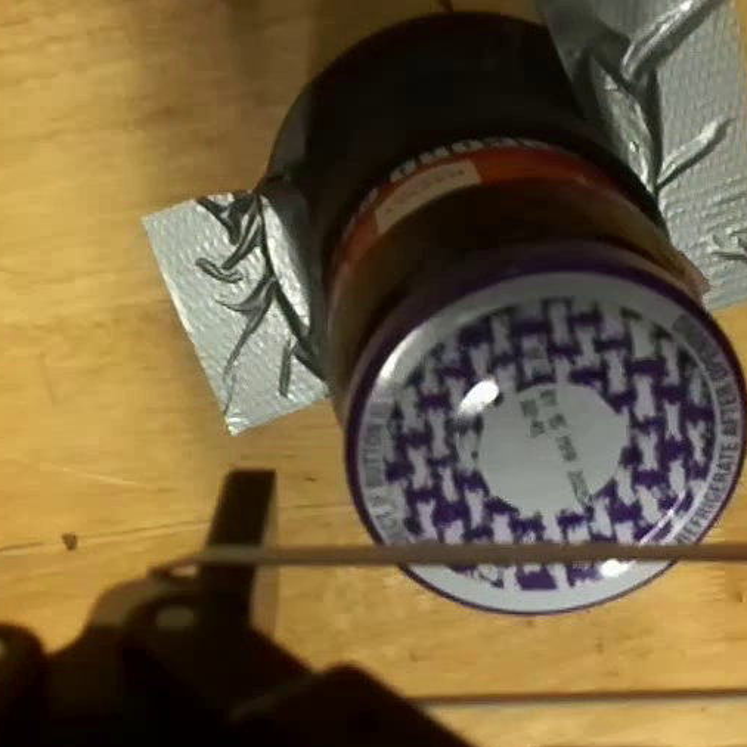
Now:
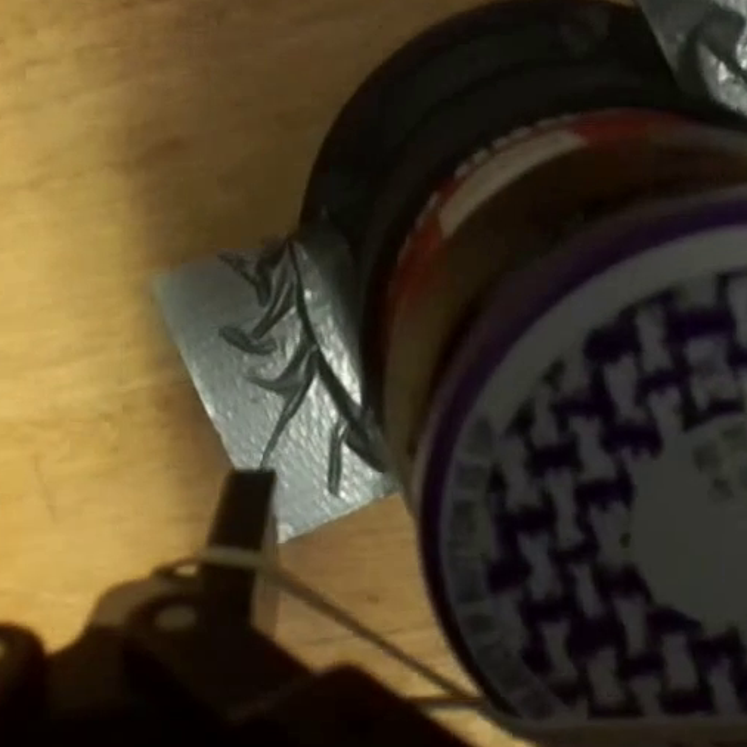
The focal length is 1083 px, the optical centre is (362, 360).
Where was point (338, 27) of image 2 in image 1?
[305, 25]
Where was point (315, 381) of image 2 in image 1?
[272, 306]
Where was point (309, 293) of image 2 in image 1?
[271, 236]
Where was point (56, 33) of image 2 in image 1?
[73, 16]
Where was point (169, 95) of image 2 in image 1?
[164, 71]
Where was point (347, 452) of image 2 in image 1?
[296, 362]
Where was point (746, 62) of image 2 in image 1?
[628, 75]
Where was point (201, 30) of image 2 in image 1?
[193, 20]
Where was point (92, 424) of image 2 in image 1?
[88, 331]
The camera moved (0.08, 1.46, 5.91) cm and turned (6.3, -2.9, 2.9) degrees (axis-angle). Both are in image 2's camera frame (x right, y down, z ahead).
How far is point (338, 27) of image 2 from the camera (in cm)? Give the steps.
Same point in image 1: (305, 25)
Lens distortion: small
With the camera's turn undone = (305, 25) rotated by (-6.3, 2.9, -2.9) degrees = (347, 154)
Disparity in y = 154 − 27 = 127 px
Pixels from centre = 154 − 360 = -206 px
Depth = (focal length × move down − pixels from centre × move ahead) / disparity = (1083 × 1.46 − (-206) × 5.91) / 127 = (1581.18 − (-1217.46)) / 127 = 2798.64 / 127 = 22.0 cm
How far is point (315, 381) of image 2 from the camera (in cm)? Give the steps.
Same point in image 1: (272, 306)
Lens distortion: small
With the camera's turn undone = (272, 306) rotated by (-6.3, 2.9, -2.9) degrees = (327, 428)
Disparity in y = 428 − 381 = 47 px
Pixels from centre = 428 − 360 = 68 px
Depth = (focal length × move down − pixels from centre × move ahead) / disparity = (1083 × 1.46 − 68 × 5.91) / 47 = (1581.18 − 401.88) / 47 = 1179.3 / 47 = 25.1 cm
